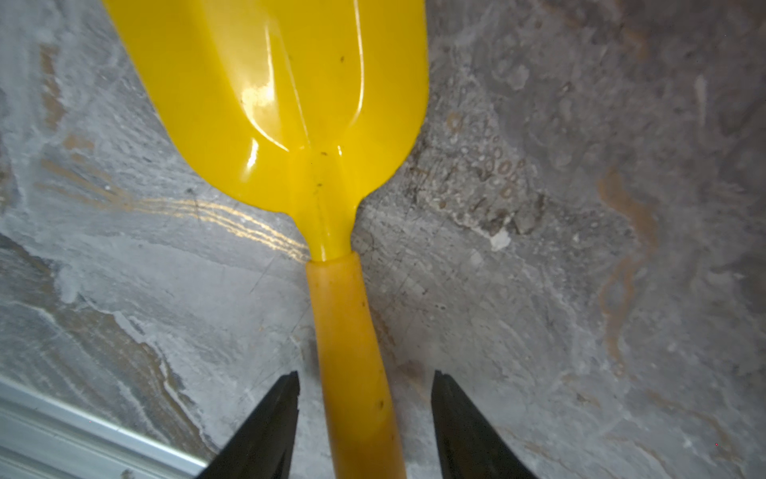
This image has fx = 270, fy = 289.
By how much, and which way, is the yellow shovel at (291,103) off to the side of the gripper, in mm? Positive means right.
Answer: -22
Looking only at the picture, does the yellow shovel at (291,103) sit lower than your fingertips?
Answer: no
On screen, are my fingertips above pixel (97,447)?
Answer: yes
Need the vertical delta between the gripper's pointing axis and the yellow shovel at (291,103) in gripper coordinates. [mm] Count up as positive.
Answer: 85
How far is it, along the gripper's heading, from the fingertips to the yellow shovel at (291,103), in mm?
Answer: 18
